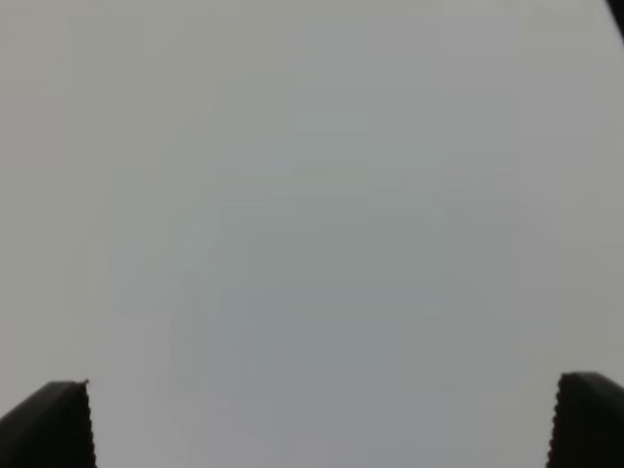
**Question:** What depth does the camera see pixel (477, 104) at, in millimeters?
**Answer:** It's 405 mm away.

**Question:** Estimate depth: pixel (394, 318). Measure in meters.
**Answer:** That's 0.356 m.

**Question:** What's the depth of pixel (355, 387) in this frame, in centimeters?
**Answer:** 34.4 cm, roughly.

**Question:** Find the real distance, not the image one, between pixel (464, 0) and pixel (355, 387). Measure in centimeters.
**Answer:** That's roughly 24.6 cm.

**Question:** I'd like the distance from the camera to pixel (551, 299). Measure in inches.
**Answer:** About 13.9 in from the camera.

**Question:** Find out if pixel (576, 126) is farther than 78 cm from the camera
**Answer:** No.

